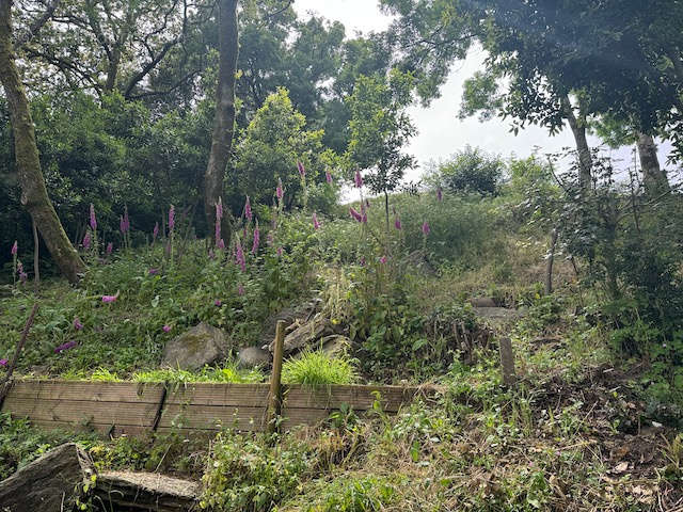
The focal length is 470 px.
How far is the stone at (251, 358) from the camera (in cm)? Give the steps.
Opposite edges: (236, 359), (269, 355)
True span ≈ 30.8 cm
Span in pixels = √((269 - 236)² + (359 - 355)²) = 33 px
Depth = focal length × true span / span in pixels = 470 × 30.8 / 33 = 438.7 cm
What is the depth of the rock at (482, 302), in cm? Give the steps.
Opposite edges: (470, 302), (496, 302)
True span ≈ 28.5 cm
Span in pixels = 496 - 470 = 26 px
Depth = focal length × true span / span in pixels = 470 × 28.5 / 26 = 515.2 cm
